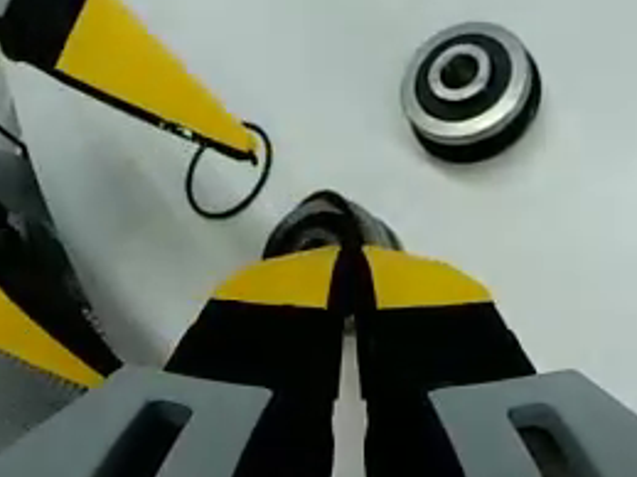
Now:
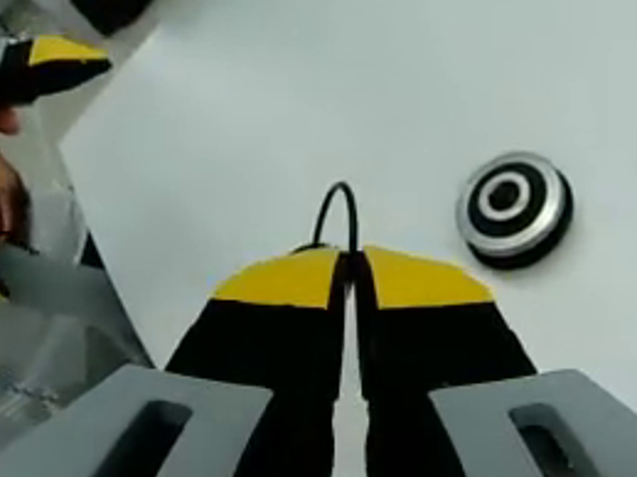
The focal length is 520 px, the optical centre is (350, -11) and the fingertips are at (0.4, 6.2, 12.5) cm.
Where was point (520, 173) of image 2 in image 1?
[479, 46]
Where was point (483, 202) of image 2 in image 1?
[433, 77]
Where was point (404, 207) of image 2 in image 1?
[344, 84]
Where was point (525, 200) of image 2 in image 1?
[484, 78]
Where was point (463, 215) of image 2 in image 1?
[409, 90]
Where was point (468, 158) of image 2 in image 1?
[421, 27]
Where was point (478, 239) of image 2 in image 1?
[426, 123]
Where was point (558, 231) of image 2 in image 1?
[522, 119]
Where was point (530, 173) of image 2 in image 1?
[491, 47]
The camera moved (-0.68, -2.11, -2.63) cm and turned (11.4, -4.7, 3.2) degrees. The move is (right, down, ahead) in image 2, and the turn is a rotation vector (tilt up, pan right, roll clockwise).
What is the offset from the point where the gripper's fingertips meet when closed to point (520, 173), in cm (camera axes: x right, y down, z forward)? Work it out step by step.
In image 1: (479, 46)
Lens distortion: too large to triangulate
Depth by eye ≈ 17.4 cm
Right of the camera ≈ 6.2 cm
Down from the camera ≈ 6.7 cm
Offset = (right, down, depth) − fingertips = (6.2, 6.7, 17.4) − (0.4, 6.2, 12.5) = (5.8, 0.5, 4.9) cm
Between the fingers? no
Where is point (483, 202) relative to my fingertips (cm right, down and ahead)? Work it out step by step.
In image 1: (433, 77)
Lens distortion: too large to triangulate
Depth by eye ≈ 17.2 cm
Right of the camera ≈ 4.8 cm
Down from the camera ≈ 7.7 cm
Offset = (right, down, depth) − fingertips = (4.8, 7.7, 17.2) − (0.4, 6.2, 12.5) = (4.4, 1.5, 4.7) cm
Between the fingers? no
